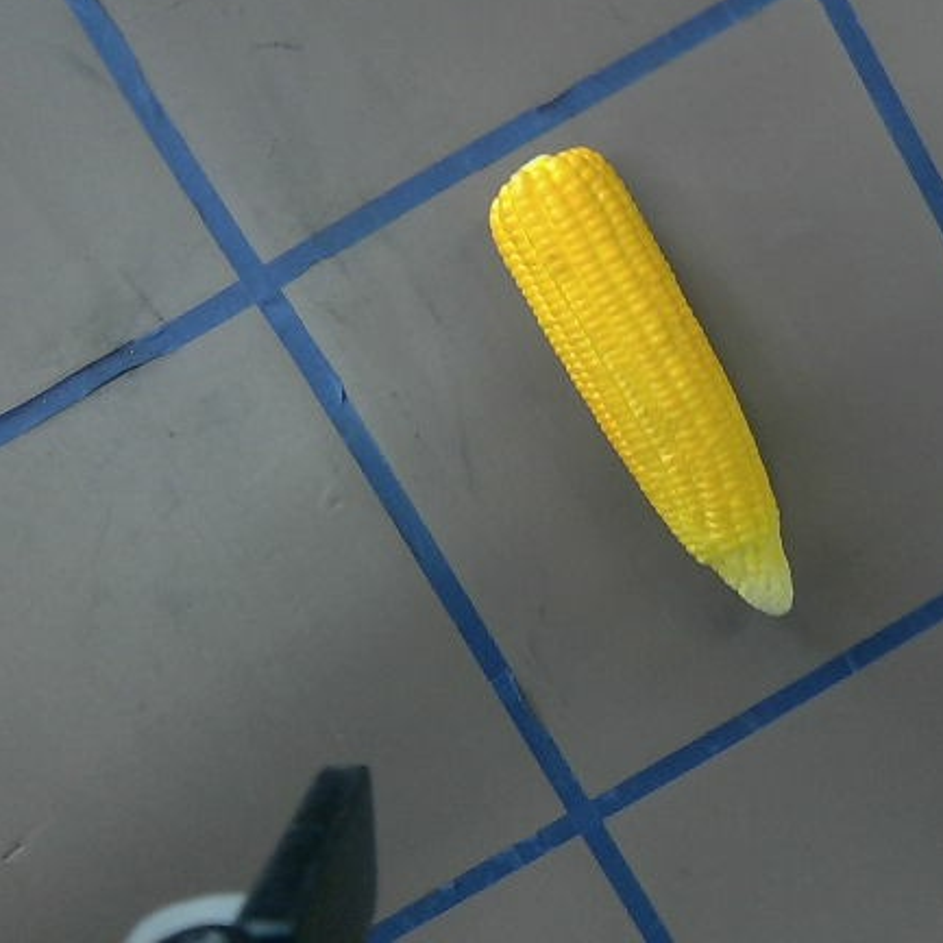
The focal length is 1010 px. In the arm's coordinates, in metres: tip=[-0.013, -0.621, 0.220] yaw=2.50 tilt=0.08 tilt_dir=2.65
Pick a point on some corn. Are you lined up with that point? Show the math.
Corn: pixel (576, 245)
Spot straight below the gripper: (576, 516)
Error right in the image: about -0.003 m
Error up in the image: about 0.100 m
Image right, in the arm's axes = (cos(yaw), sin(yaw)) = (cos(2.50), sin(2.50)) = (-0.801, 0.598)
Image up, in the arm's axes = (-sin(yaw), cos(yaw)) = (-0.598, -0.801)
Move = error right * image right + error up * image up = -0.003 * (-0.801, 0.598) + 0.100 * (-0.598, -0.801) = (-0.057, -0.082) m
Target = tip + move = (-0.013, -0.621) + (-0.057, -0.082) = (-0.070, -0.703) m
Length of the move = sqrt((-0.057)^2 + (-0.082)^2) = 0.100 m
Lined up (within 0.02 m)? 0.100 >= 0.02, so no
